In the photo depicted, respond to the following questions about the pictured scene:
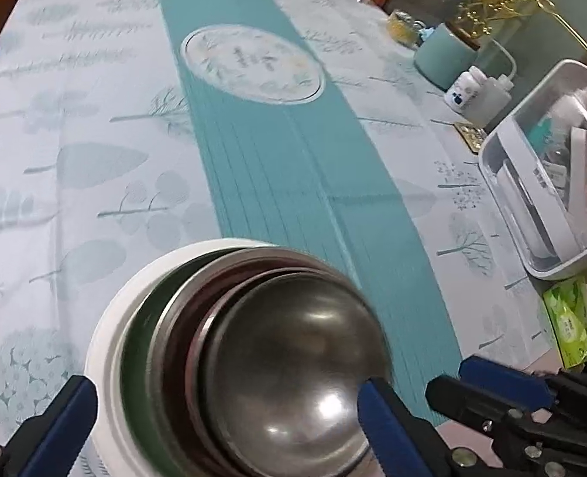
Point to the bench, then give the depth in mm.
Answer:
[86,134], 300 mm

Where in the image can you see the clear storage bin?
[577,181]

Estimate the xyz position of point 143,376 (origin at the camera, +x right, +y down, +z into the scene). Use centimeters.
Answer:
(-8.0, 7.4, 17.1)

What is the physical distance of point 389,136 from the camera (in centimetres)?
48.4

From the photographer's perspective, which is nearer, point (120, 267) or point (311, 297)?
point (311, 297)

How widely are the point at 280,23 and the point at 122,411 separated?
626 millimetres

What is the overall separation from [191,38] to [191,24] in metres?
0.046

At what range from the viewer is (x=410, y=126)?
20.68 inches

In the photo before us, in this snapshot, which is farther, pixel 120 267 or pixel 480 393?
pixel 120 267

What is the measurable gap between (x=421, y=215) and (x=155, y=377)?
362mm

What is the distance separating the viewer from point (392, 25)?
28.65 inches

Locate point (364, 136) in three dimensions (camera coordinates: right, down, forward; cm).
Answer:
(9.7, -13.5, 45.8)

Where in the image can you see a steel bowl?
(297, 374)

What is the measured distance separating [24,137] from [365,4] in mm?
914

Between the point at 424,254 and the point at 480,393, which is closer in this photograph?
the point at 480,393

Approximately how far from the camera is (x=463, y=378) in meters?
0.181

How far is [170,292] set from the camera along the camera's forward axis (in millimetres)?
208

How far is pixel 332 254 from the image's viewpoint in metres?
0.338

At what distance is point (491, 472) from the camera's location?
2.59 inches

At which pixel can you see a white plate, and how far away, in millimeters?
[109, 356], 202 millimeters

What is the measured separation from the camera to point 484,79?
1.911 feet
